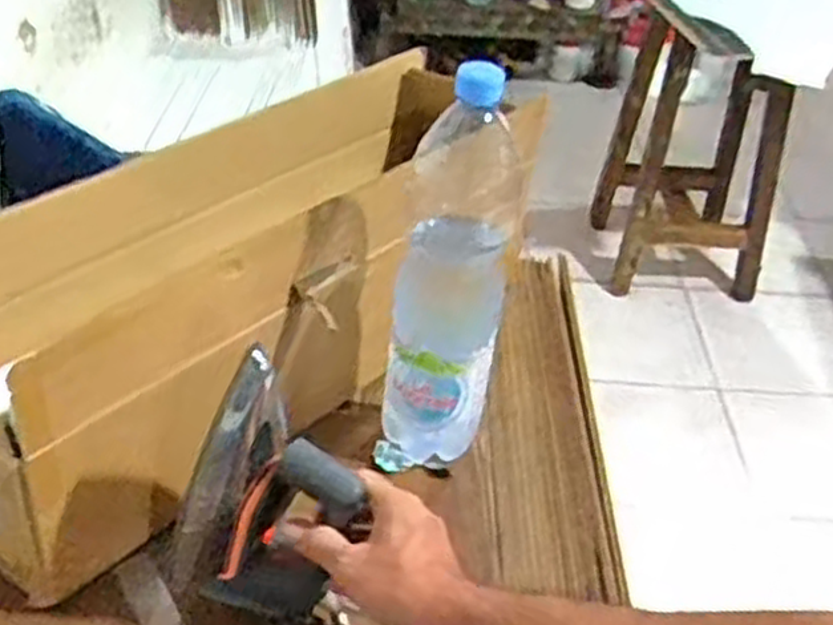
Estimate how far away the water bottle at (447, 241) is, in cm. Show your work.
Edge pixels: (485, 61), (426, 469)
Actual size ≈ 32.7 cm
Apparent size = √((485 − 426)² + (469 − 61)²) = 412 px
Focal length ≈ 980 px
Distance = focal length × actual size / apparent size = 980 × 32.7 / 412 = 77.8 cm
